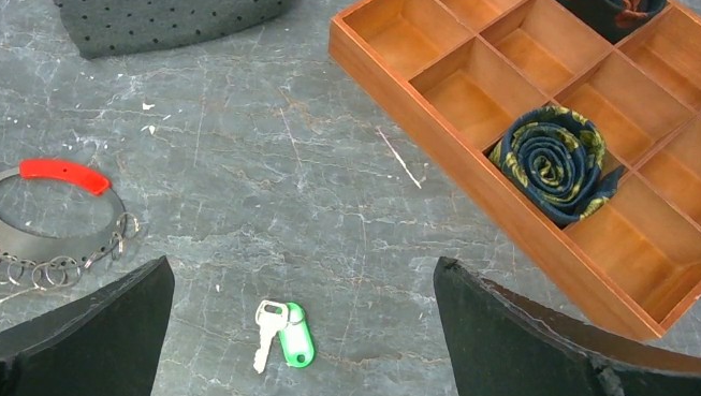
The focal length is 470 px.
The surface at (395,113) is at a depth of 418 millimetres.
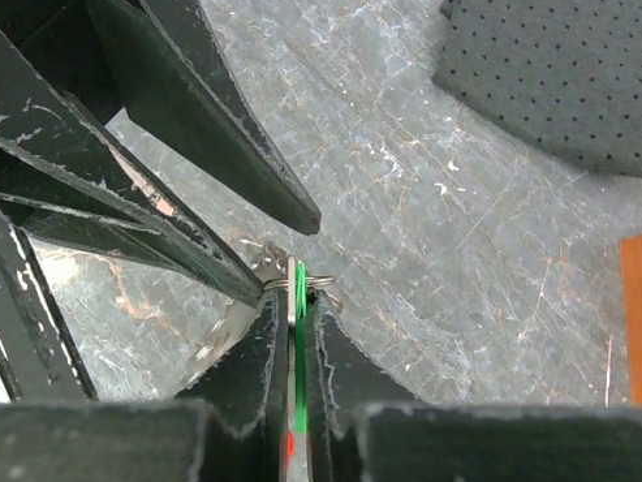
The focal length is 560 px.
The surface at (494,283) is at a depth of 498 millimetres.
